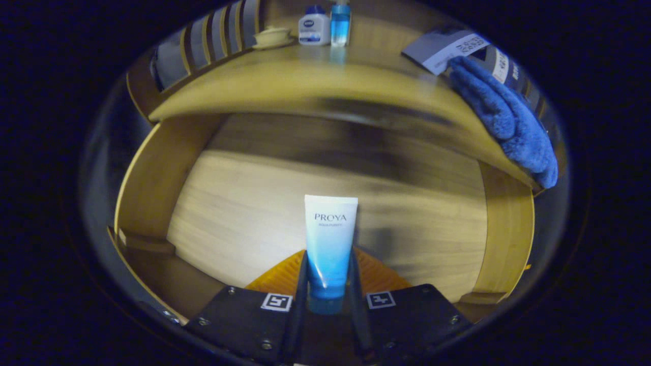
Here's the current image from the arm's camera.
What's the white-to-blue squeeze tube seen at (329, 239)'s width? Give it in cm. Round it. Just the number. 4
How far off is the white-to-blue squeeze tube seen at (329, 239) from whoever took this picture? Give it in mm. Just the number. 123
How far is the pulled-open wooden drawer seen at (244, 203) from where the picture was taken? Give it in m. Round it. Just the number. 0.18
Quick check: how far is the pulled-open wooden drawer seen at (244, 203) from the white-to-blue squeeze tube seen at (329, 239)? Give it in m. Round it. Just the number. 0.12
